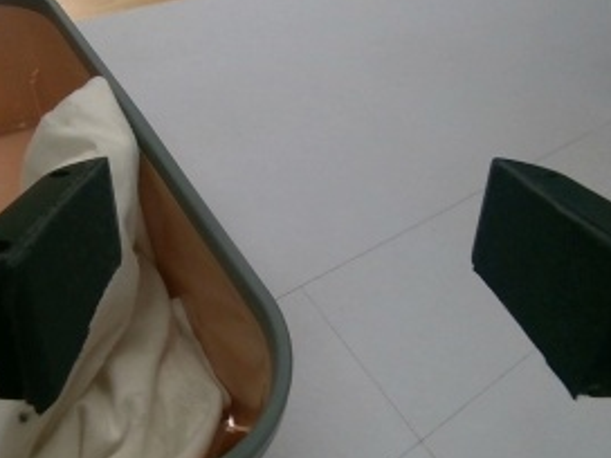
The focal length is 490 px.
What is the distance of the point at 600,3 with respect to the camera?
1.803ft

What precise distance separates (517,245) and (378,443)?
0.495 feet

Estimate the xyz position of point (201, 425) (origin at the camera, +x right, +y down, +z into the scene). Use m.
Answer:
(-0.038, 0.072, 0.175)

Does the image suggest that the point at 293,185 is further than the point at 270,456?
Yes

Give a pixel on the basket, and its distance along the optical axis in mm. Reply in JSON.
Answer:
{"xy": [239, 268], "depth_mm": 153}

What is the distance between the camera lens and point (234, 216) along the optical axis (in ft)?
0.924

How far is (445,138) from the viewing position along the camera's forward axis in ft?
1.187

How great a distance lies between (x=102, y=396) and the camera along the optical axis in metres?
0.166

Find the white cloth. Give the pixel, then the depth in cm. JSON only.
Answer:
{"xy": [135, 378], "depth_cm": 17.2}

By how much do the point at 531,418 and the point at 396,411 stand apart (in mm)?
65

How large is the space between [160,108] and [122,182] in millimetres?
182

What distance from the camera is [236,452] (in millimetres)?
121

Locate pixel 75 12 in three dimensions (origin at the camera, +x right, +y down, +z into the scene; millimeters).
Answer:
(-210, -197, 427)

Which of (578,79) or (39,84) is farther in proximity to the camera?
(578,79)

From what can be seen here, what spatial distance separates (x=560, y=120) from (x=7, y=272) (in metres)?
0.421

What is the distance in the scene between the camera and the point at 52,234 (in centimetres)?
7.5

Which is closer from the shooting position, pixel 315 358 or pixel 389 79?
pixel 315 358

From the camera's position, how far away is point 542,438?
232mm

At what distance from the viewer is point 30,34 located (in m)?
0.253
